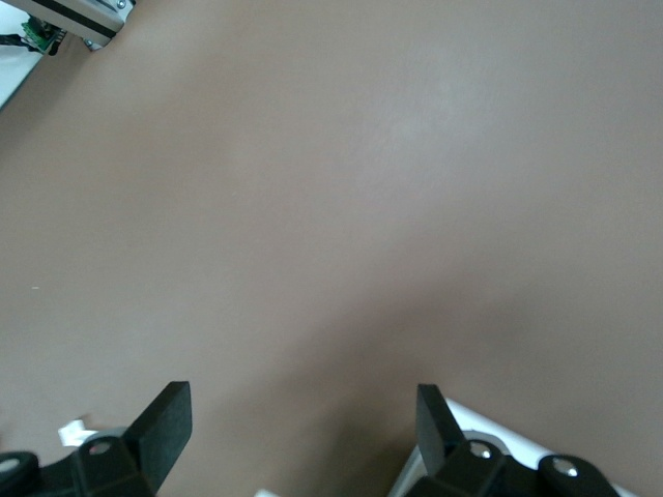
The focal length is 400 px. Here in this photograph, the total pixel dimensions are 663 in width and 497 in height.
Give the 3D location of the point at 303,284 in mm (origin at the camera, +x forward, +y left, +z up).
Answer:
(467, 36, -40)

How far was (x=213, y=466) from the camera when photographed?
21.06 inches

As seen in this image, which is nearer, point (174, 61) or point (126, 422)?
point (174, 61)

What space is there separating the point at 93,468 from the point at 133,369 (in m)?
0.49

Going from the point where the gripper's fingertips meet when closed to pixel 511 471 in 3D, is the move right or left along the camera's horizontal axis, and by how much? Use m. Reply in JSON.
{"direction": "right", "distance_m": 0.057}

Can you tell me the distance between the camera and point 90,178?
1.649ft

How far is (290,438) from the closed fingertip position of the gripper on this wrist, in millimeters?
387

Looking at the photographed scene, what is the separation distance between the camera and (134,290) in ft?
1.69

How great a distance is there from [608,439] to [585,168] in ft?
0.95

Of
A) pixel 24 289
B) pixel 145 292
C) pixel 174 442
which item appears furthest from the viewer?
pixel 24 289

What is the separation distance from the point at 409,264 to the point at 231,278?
0.21 meters

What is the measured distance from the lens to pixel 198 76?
45.3cm

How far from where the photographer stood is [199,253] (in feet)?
1.60

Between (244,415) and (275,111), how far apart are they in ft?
1.23

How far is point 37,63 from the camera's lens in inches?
19.40

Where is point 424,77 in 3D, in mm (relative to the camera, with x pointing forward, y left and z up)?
(404, -91, 175)

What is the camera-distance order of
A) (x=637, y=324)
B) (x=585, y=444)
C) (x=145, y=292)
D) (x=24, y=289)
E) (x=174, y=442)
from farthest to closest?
(x=24, y=289) → (x=145, y=292) → (x=585, y=444) → (x=637, y=324) → (x=174, y=442)

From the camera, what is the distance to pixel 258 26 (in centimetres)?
43.0

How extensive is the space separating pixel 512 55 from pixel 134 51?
0.42 m

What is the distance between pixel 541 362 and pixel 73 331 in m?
0.59

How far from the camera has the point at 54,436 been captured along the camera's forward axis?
0.58m

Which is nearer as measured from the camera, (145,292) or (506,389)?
(506,389)

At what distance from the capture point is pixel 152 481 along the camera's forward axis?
12.2 centimetres

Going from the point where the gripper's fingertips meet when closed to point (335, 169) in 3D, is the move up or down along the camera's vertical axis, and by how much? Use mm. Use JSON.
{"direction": "up", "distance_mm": 148}

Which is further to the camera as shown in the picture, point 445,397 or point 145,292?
point 145,292

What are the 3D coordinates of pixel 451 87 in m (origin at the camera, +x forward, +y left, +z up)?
(0.401, -0.118, 0.164)

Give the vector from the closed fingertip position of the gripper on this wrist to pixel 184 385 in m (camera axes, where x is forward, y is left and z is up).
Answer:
(-0.017, 0.044, 0.010)
